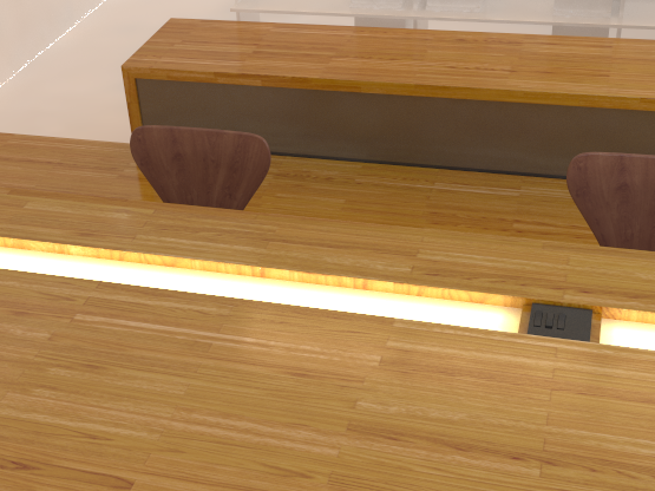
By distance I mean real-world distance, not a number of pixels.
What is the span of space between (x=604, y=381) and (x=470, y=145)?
96.0 inches

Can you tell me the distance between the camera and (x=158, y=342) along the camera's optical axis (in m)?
1.57

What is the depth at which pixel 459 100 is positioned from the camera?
12.3ft

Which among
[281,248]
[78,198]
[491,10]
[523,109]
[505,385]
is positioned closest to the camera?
[505,385]

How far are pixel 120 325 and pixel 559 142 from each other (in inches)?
96.9

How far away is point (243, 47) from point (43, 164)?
91 cm

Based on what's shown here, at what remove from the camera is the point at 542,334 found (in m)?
1.57

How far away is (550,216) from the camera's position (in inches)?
141

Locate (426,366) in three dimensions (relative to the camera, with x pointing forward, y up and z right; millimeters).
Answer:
(1505, -173, 141)

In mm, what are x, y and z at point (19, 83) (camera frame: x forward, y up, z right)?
(5467, 860, -1631)

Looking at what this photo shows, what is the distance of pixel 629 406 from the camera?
1.42 m

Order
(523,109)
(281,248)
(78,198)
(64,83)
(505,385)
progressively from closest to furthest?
(505,385), (281,248), (78,198), (523,109), (64,83)

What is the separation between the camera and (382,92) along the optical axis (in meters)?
3.80

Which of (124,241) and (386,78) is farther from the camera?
(386,78)

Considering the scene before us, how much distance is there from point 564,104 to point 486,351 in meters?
2.29

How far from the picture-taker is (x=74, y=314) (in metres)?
1.64

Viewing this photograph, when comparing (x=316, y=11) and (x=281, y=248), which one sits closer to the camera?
(x=281, y=248)

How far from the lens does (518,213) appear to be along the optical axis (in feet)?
11.9

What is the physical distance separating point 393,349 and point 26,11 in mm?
4660

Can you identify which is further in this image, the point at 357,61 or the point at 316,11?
the point at 316,11

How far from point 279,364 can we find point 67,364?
1.04 ft

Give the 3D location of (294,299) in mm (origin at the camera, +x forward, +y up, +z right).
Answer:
(1693, -87, -54)

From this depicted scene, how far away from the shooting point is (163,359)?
5.04 ft
